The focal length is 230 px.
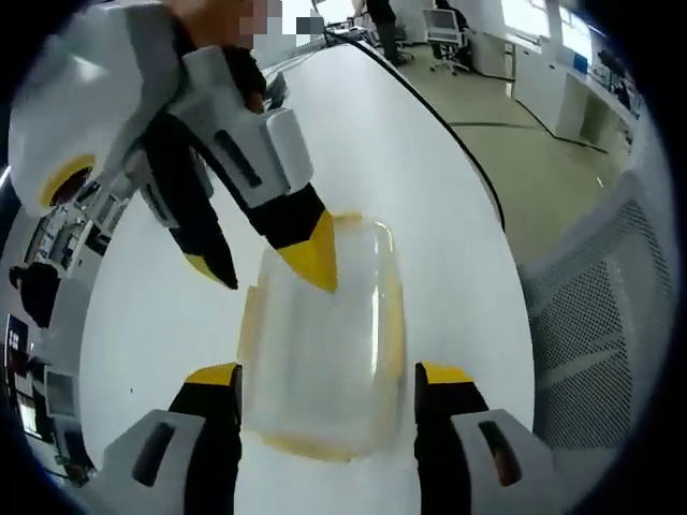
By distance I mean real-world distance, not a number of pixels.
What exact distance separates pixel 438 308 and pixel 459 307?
22 millimetres

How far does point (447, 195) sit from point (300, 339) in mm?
238

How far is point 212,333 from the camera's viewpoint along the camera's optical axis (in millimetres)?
249

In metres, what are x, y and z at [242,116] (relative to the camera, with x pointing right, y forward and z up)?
(-0.033, 0.061, 0.049)

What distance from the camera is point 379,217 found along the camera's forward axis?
26.3 centimetres

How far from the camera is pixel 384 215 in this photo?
0.859 feet

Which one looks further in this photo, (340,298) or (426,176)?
(426,176)

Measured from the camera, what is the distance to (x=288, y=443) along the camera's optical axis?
165 millimetres

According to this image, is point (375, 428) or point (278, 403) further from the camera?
point (278, 403)

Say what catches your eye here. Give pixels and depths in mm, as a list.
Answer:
- container [322,338]: 212 mm
- white tabletop [429,184]: 267 mm

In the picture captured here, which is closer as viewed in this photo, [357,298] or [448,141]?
[357,298]

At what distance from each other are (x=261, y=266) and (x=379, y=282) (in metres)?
0.148

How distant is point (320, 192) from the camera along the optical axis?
0.310 m

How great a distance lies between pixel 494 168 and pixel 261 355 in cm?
167.8

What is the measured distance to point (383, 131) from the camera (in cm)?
34.9

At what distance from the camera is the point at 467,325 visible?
180mm

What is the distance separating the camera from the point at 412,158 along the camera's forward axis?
11.71 inches

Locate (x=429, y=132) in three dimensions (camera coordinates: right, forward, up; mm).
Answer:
(154, 320, 215)
